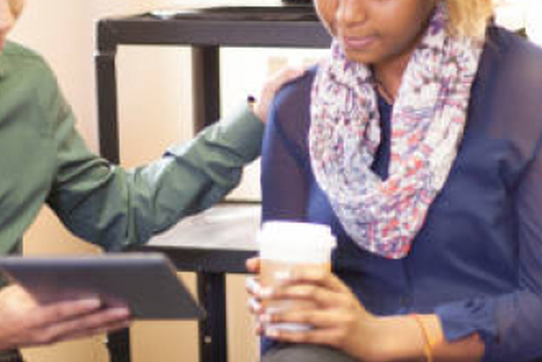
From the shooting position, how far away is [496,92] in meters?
1.87

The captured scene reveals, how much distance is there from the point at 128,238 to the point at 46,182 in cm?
15

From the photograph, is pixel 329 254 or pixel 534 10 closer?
pixel 329 254

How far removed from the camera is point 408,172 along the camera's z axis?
6.01 feet

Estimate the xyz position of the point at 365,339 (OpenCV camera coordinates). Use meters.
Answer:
(0.12, 0.20, 1.75)

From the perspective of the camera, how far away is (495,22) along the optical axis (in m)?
2.07

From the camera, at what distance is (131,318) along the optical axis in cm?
177

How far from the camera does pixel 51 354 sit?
10.4 ft

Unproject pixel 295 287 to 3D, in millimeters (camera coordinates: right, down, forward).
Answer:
(29, 127, 1686)

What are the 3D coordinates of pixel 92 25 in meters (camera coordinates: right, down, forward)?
(-0.39, -0.34, 3.17)

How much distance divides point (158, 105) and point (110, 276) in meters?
1.48

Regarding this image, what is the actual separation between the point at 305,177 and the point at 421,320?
30 centimetres

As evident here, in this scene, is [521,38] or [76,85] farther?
[76,85]

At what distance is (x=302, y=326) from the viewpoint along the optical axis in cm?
172

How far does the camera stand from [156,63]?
10.0ft

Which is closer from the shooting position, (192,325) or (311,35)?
(311,35)

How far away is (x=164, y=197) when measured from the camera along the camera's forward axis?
83.5 inches

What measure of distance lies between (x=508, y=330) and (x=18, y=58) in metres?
0.83

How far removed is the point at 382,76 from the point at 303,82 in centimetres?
11

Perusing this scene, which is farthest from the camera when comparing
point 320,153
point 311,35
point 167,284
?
point 311,35

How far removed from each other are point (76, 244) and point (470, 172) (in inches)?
61.4

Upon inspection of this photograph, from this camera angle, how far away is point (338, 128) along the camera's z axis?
1891 millimetres

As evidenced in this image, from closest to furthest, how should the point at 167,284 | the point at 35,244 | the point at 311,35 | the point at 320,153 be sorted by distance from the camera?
the point at 167,284 → the point at 320,153 → the point at 311,35 → the point at 35,244
